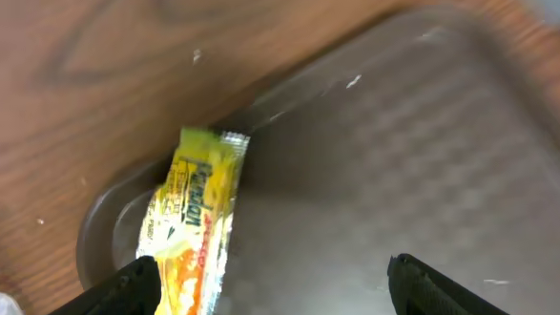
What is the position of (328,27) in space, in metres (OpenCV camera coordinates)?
(0.033, -0.089, 0.213)

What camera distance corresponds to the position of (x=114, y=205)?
0.192m

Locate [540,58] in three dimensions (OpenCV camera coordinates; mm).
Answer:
(170, -65, 206)

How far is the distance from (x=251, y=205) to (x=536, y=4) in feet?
0.762

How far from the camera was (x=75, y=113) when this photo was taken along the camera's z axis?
207mm

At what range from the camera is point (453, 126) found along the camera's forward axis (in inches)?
7.82

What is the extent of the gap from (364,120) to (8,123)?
9.50 inches

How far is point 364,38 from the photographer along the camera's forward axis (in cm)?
20.7

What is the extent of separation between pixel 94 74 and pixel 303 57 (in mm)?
144

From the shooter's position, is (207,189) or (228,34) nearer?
(207,189)

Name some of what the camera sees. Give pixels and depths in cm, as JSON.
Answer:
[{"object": "small yellow-green snack wrapper", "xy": [195, 229], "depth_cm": 18.0}]

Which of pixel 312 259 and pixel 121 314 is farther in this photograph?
pixel 312 259

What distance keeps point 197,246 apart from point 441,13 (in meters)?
0.218

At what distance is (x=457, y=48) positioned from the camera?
0.680 ft

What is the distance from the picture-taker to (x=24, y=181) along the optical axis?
20.0 cm

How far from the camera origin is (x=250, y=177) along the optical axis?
0.196m

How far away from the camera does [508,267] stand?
0.184 m
